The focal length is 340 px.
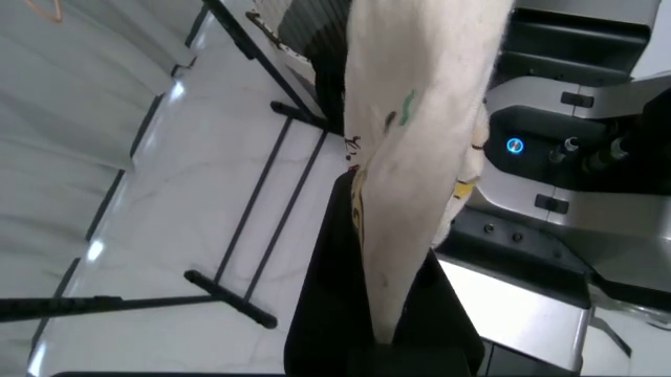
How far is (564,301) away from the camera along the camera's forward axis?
0.848ft

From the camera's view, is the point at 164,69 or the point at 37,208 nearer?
the point at 37,208

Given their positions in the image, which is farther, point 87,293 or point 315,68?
point 87,293

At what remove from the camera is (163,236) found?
1.35 metres

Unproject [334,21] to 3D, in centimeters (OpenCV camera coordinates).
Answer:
(0.0, -60.6, 120.1)

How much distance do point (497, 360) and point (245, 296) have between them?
1.04 meters

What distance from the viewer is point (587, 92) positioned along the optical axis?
29.5cm

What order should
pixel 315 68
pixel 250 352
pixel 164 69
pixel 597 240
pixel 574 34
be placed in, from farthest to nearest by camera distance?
pixel 164 69, pixel 250 352, pixel 315 68, pixel 574 34, pixel 597 240

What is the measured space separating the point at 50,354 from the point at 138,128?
98.1cm

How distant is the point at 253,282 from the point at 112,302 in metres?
0.49

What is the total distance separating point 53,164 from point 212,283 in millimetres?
750

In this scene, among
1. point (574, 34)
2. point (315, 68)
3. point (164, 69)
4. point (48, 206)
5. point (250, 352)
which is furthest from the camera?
point (164, 69)

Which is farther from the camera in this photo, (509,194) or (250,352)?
(250,352)

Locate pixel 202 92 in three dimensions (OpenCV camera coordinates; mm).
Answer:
(-585, -439, 1497)

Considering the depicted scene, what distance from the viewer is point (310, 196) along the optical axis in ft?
4.01

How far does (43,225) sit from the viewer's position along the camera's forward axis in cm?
127.7

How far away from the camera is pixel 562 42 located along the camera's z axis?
314 millimetres

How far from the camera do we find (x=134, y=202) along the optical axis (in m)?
1.43

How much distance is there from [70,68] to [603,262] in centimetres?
159.8

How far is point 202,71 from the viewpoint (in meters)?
1.53

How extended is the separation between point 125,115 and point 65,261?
644mm

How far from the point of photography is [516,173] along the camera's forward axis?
30.7 centimetres

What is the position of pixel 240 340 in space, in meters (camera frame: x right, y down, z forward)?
(-0.320, 0.510, 1.149)
